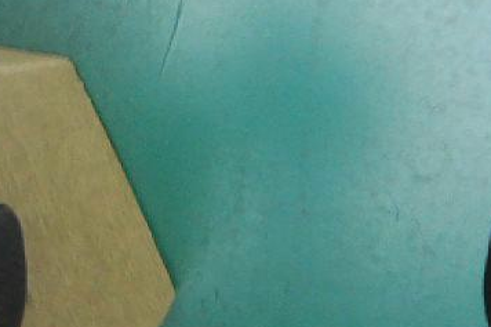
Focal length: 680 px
which way from the gripper is the smooth teal-green cover at (363, 8) in the image, left or right?
right

Would the fingertips stop short of the smooth teal-green cover at (363, 8) with the gripper advancing 26 cm?
no

